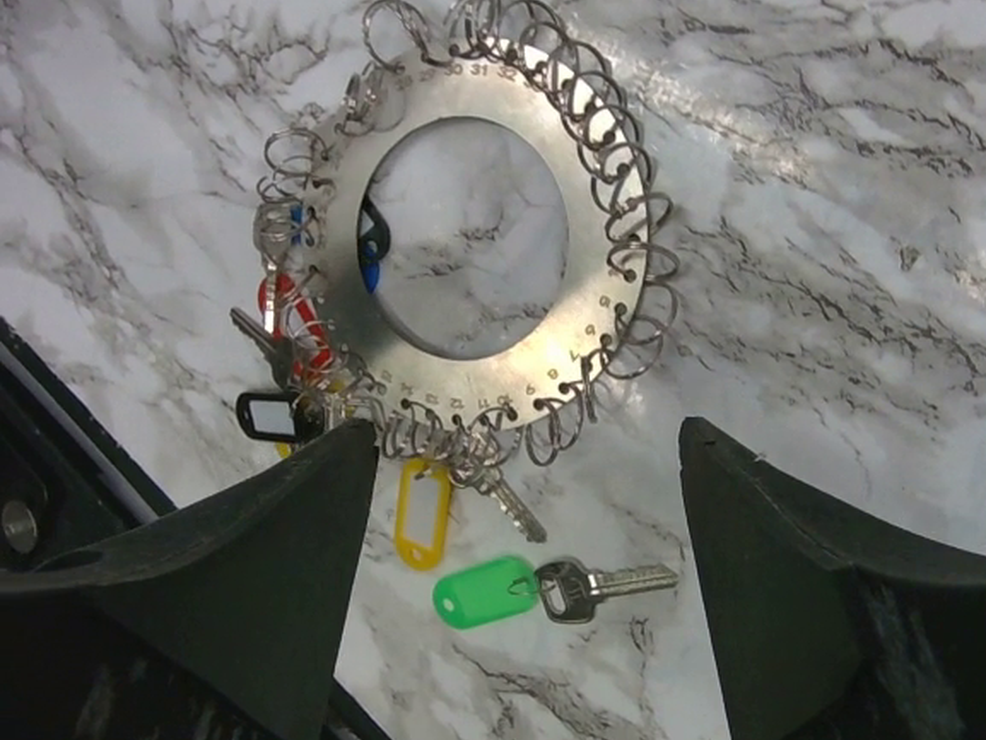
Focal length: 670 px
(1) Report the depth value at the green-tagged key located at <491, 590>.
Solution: about 25.5 centimeters
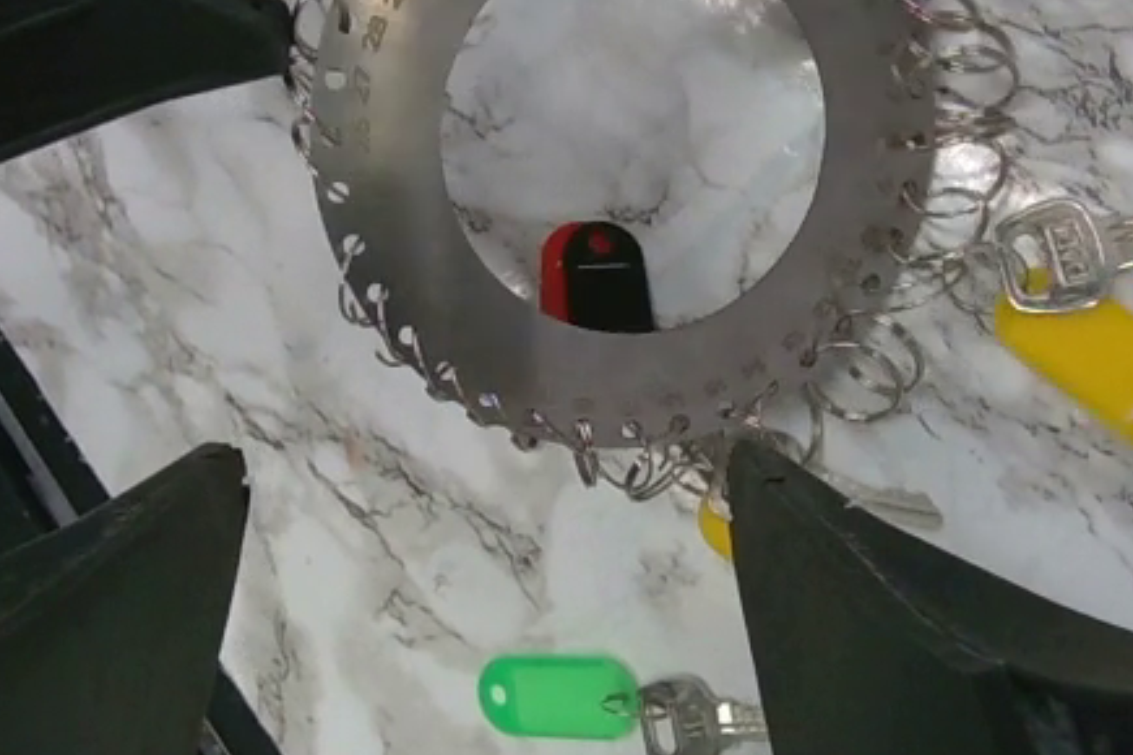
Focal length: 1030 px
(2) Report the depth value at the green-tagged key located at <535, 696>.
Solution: about 28.0 centimeters
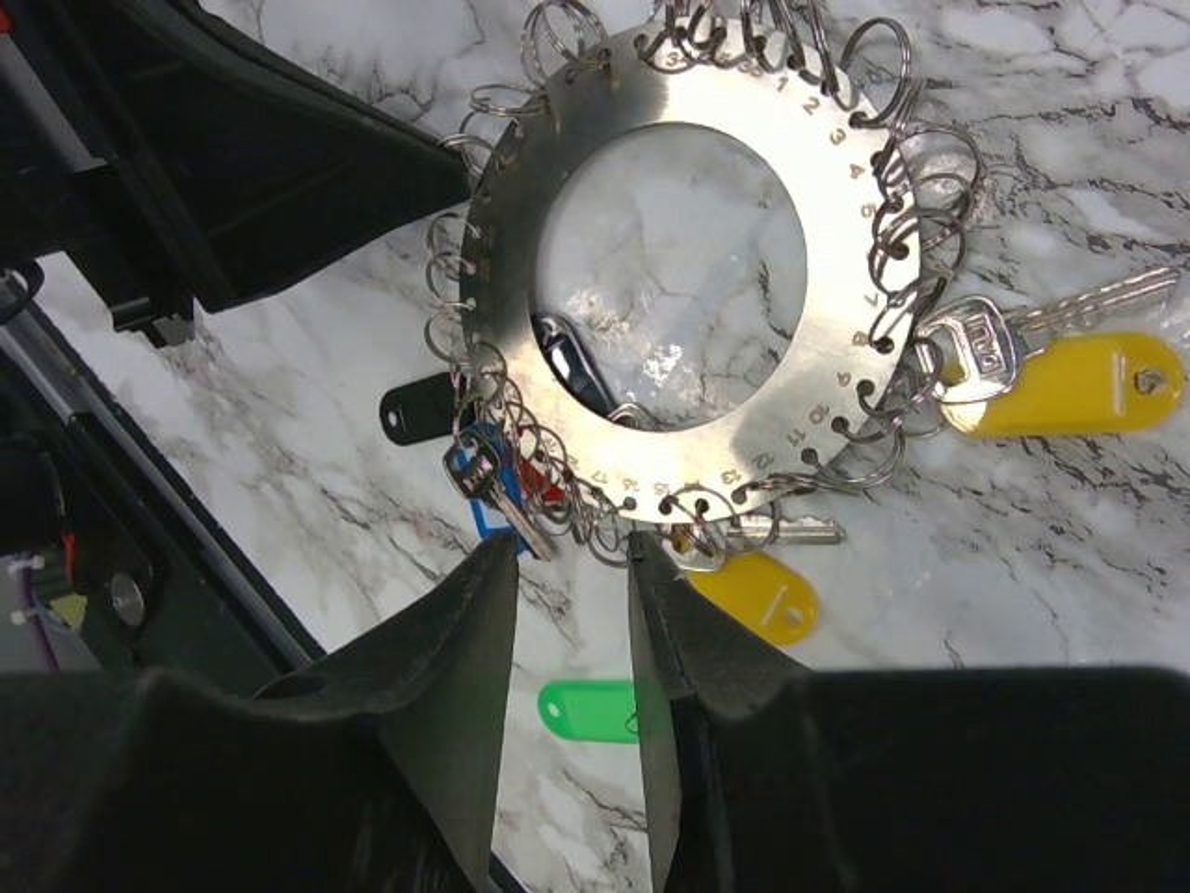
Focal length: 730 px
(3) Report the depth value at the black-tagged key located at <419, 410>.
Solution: about 26.7 centimeters
